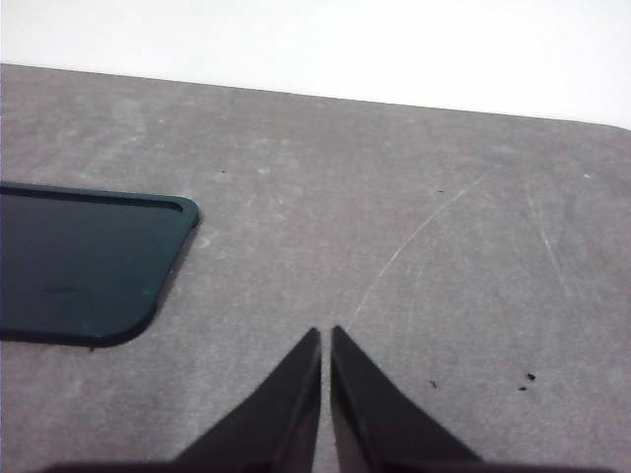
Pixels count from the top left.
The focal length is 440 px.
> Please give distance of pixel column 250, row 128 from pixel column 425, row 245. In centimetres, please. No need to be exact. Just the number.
29
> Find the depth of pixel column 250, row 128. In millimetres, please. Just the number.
553
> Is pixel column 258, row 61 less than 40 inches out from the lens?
Yes.
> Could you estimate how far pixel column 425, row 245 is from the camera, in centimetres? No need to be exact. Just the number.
37
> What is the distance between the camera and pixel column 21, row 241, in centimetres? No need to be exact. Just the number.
32
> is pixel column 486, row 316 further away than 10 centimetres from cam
Yes.
